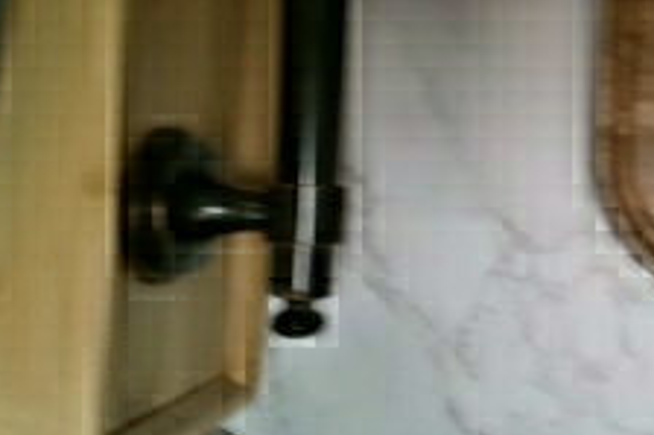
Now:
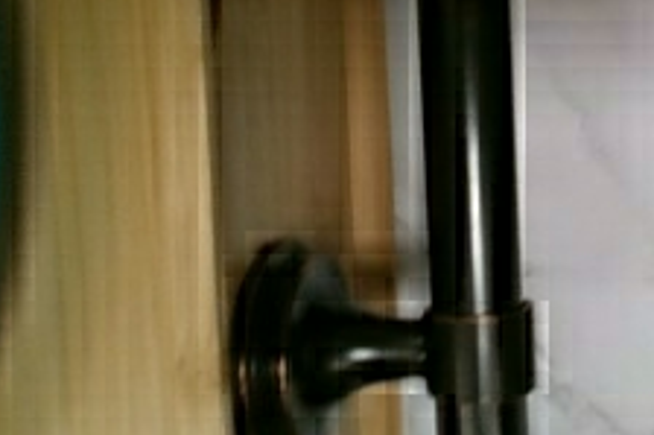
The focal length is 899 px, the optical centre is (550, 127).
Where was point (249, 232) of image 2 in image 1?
[150, 115]
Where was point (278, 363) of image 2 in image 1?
[156, 206]
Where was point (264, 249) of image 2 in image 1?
[158, 131]
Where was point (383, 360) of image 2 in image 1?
[237, 218]
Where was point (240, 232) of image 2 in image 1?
[143, 113]
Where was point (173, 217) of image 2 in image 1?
[95, 81]
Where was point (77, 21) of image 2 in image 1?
out of view
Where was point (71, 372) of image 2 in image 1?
[16, 176]
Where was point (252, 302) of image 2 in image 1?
[145, 158]
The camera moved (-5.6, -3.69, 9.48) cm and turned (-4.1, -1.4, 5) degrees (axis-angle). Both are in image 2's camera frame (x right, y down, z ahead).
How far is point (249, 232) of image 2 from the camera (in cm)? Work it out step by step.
In image 1: (150, 115)
Lens distortion: small
Corrected for the turn = (150, 115) rotated by (4.1, 1.4, -5) degrees = (173, 85)
Parallax in y = 85 - 232 = -147 px
Pixels from centre = 85 - 127 = -42 px
Depth = (focal length * move down - pixels from centre * move ahead) / parallax = (899 * (-3.69) - (-42) * 9.48) / (-147) = (-3317.31 - (-398.16)) / (-147) = -2919.15 / (-147) = 19.9 cm
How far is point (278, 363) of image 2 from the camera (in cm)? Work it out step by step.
In image 1: (156, 206)
Lens distortion: small
Corrected for the turn = (156, 206) rotated by (4.1, 1.4, -5) degrees = (189, 174)
Parallax in y = 174 - 363 = -189 px
Pixels from centre = 174 - 127 = 47 px
Depth = (focal length * move down - pixels from centre * move ahead) / parallax = (899 * (-3.69) - 47 * 9.48) / (-189) = (-3317.31 - 445.56) / (-189) = -3762.87 / (-189) = 19.9 cm
